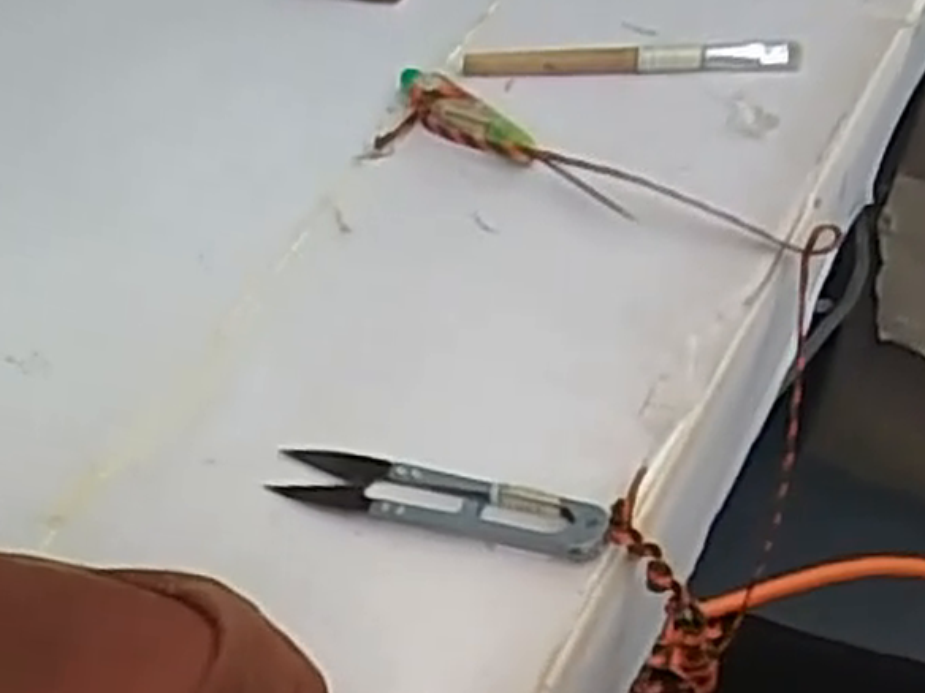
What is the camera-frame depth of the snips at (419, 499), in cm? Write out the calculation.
Edge pixels: (282, 459), (610, 529)
True size across the view ≈ 10.1 cm
Apparent size = √((610 − 282)² + (529 − 459)²) = 335 px
Focal length ≈ 1270 px
Distance = focal length × true size / apparent size = 1270 × 10.1 / 335 = 38.3 cm
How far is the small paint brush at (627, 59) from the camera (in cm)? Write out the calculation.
Edge pixels: (458, 65), (801, 56)
True size across the view ≈ 13.2 cm
Apparent size = √((801 − 458)² + (65 − 56)²) = 343 px
Distance = focal length × true size / apparent size = 1270 × 13.2 / 343 = 48.9 cm
